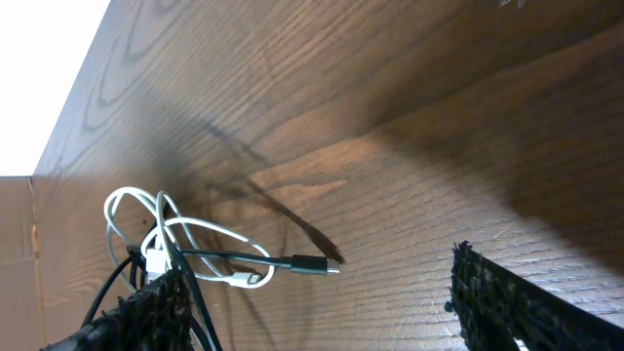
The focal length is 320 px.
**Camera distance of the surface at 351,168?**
17.0 centimetres.

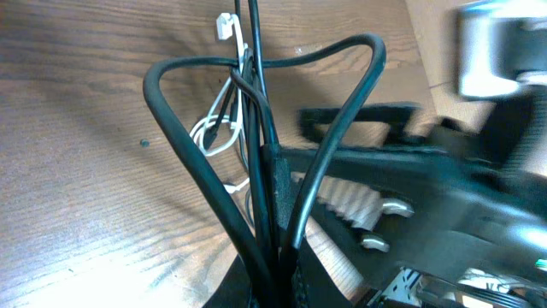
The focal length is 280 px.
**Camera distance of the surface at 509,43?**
10.6 centimetres.

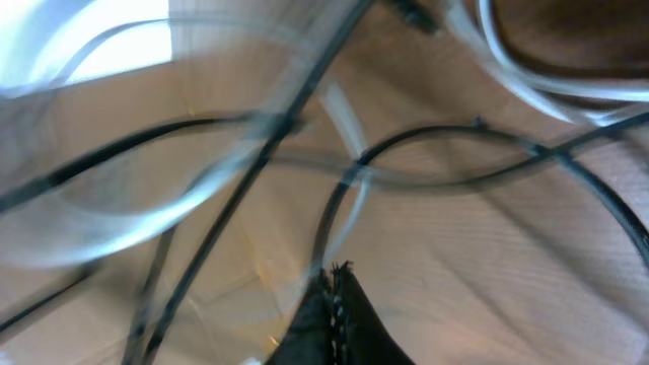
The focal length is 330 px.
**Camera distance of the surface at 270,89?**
33.4 centimetres.

